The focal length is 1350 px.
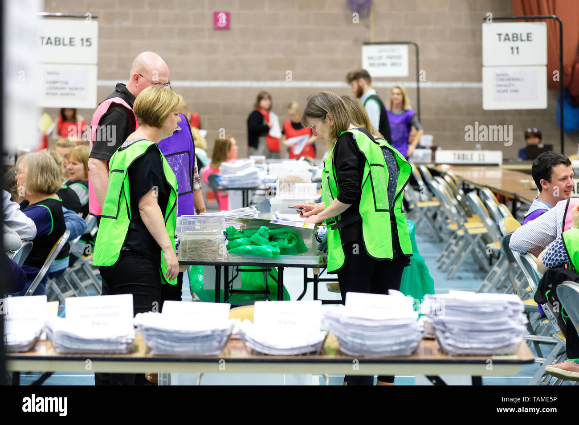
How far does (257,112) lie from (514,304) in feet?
59.4

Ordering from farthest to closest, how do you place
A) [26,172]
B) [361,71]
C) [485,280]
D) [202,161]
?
1. [202,161]
2. [361,71]
3. [485,280]
4. [26,172]

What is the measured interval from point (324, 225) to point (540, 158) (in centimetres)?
119

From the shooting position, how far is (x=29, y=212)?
7.20m

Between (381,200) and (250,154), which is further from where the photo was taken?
(250,154)

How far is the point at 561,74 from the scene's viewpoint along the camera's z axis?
13555 mm

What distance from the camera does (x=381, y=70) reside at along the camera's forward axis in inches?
831

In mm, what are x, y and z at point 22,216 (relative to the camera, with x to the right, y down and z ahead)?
(-1303, 21, 6570)

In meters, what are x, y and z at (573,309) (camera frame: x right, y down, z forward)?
(1.02, 0.35, 4.83)

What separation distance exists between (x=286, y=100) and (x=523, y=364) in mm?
21189

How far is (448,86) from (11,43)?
23471 mm

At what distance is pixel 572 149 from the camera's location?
24.7 meters

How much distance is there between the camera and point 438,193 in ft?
42.7

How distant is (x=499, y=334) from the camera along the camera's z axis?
11.7ft

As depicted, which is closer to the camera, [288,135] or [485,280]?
[485,280]

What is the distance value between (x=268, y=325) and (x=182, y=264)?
207 cm

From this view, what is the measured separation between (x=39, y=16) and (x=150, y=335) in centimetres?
223

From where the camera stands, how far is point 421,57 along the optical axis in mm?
24422

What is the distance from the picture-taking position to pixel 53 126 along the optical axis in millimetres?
19547

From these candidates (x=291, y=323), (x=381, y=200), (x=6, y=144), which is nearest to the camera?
(x=6, y=144)

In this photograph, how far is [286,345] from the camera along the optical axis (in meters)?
3.65

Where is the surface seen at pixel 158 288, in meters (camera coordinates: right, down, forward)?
(-0.49, 0.28, 5.02)

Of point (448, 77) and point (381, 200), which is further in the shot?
point (448, 77)
